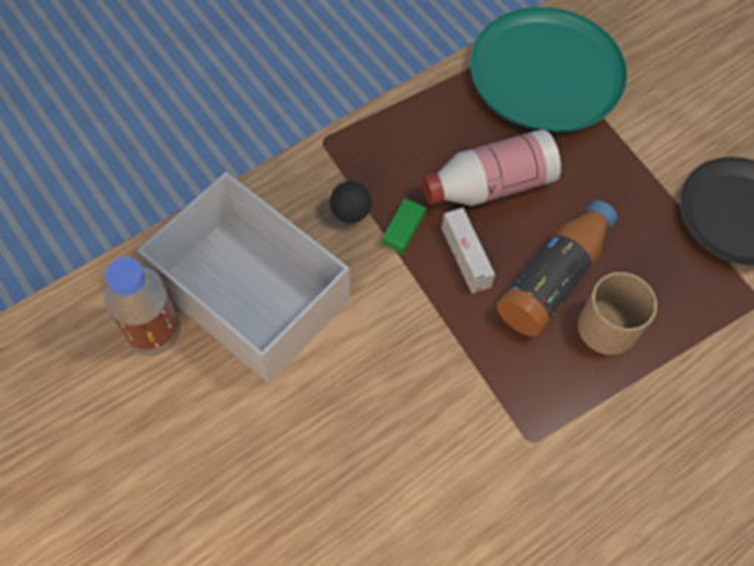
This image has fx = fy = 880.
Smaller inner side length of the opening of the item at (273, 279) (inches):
4
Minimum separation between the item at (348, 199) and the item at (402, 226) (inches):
1
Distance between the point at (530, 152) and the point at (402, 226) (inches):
6
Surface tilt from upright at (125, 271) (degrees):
90
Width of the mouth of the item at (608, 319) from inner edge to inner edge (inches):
2
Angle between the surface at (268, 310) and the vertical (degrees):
90
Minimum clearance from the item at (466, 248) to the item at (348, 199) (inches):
3
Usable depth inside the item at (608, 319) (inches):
2
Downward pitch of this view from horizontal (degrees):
64
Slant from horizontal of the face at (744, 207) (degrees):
0
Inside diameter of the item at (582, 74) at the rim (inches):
7
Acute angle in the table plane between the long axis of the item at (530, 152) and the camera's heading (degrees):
68
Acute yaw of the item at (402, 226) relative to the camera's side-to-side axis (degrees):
63
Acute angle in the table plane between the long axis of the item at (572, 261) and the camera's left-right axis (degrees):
51
